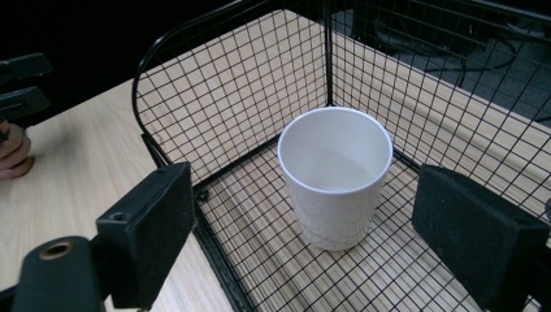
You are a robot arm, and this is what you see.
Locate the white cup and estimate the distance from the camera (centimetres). (335,182), 26.9 cm
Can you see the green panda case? no
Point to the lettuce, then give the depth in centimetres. I can't tell, because I don't see any lettuce.
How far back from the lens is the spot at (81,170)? The depth is 36.5 cm.
